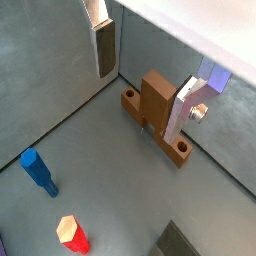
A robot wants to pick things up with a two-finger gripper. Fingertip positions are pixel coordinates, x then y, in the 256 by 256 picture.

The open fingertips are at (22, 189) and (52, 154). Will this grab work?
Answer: Yes

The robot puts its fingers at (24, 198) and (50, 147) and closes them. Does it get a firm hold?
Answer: Yes

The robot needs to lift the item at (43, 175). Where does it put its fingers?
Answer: [[24, 184], [50, 157]]

